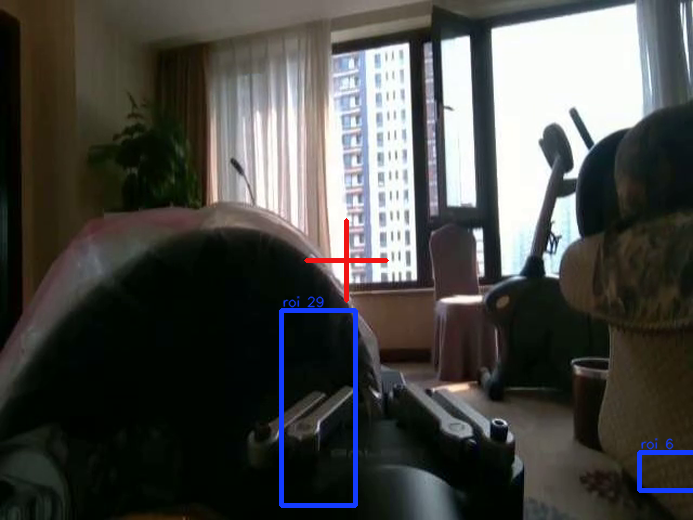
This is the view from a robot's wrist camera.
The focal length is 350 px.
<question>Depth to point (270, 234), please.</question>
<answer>22 cm.</answer>
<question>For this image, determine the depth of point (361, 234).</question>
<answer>331 cm.</answer>
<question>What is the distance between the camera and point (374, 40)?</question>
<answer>332 cm.</answer>
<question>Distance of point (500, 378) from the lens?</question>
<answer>212 cm.</answer>
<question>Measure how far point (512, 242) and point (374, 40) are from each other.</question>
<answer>189 cm.</answer>
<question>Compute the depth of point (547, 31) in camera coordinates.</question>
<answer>306 cm.</answer>
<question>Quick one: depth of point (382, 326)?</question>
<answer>311 cm.</answer>
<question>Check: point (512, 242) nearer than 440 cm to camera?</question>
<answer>Yes.</answer>
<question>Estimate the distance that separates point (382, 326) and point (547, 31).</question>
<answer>242 cm.</answer>
